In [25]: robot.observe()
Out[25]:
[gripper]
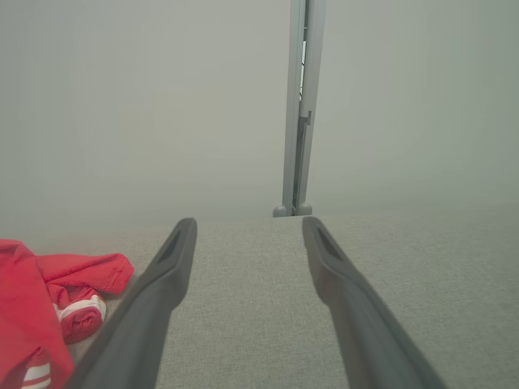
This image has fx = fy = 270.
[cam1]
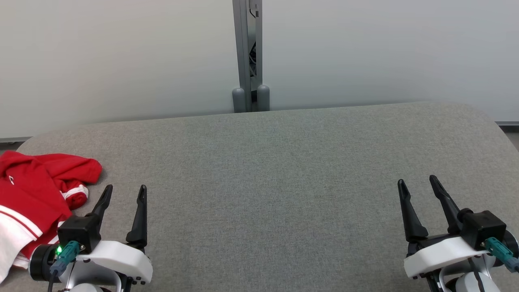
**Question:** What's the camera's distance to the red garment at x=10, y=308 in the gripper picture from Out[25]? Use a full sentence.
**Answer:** The scene depth at the red garment at x=10, y=308 in the gripper picture from Out[25] is 208 millimeters.

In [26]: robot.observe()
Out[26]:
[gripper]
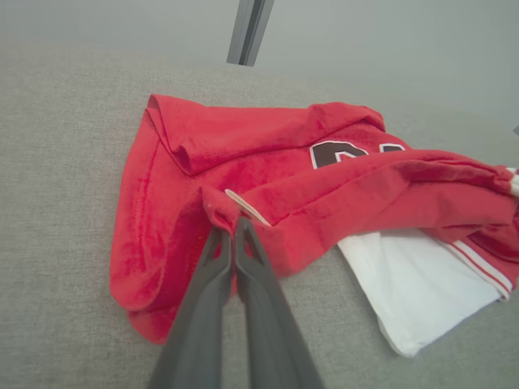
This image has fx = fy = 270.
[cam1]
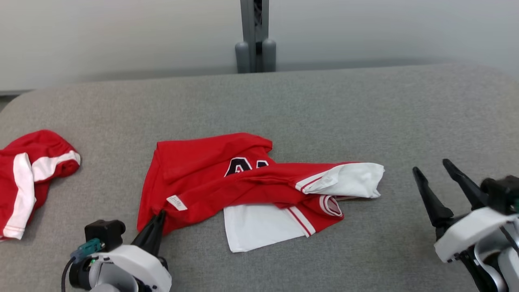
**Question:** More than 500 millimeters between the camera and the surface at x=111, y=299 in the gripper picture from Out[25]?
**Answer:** no

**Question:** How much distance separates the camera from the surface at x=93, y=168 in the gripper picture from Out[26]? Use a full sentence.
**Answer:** In camera coordinates, the surface at x=93, y=168 in the gripper picture from Out[26] has a depth of 162 millimeters.

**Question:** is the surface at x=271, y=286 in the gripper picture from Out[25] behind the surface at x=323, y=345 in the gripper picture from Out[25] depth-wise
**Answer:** yes

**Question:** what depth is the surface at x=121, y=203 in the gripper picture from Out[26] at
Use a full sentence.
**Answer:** The surface at x=121, y=203 in the gripper picture from Out[26] lies at roughly 143 millimeters from the camera.

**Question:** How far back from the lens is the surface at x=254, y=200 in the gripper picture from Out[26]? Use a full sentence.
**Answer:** The camera sees the surface at x=254, y=200 in the gripper picture from Out[26] at a depth of 161 millimeters.

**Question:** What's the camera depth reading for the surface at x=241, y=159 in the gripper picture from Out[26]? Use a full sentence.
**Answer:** The depth of the surface at x=241, y=159 in the gripper picture from Out[26] is 181 millimeters.

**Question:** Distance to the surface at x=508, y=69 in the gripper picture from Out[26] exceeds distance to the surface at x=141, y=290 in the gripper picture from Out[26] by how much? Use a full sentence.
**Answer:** From the viewpoint, the surface at x=508, y=69 in the gripper picture from Out[26] is farther than the surface at x=141, y=290 in the gripper picture from Out[26] by approximately 679 millimeters.

